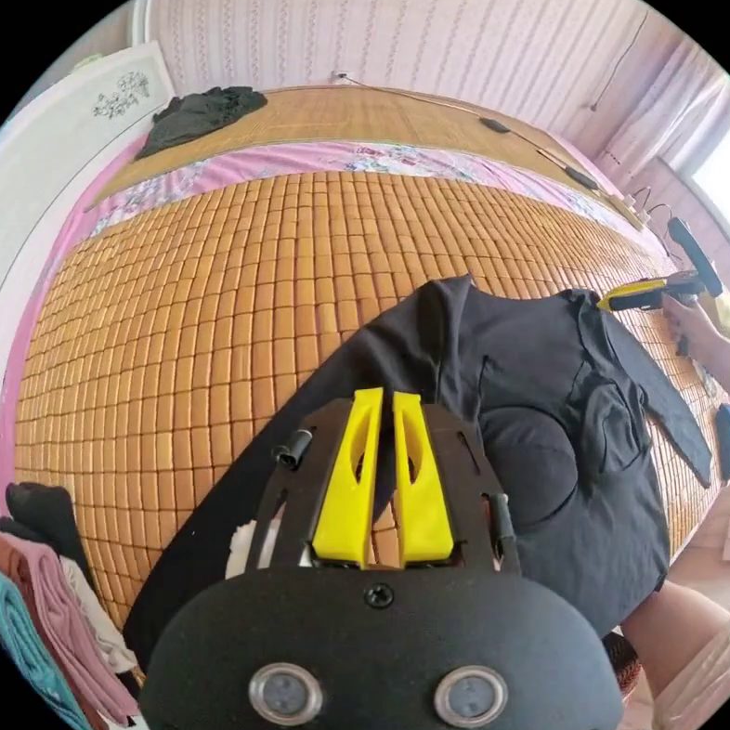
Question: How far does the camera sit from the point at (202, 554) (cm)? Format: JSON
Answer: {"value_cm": 15.5}

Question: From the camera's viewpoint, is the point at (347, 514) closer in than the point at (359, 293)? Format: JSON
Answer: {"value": true}

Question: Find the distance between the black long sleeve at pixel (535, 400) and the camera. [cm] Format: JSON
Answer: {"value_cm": 23.0}

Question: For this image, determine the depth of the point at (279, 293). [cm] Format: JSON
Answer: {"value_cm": 26.0}

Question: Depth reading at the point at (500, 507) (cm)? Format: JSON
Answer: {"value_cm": 6.2}

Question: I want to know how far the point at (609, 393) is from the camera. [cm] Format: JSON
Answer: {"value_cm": 23.7}

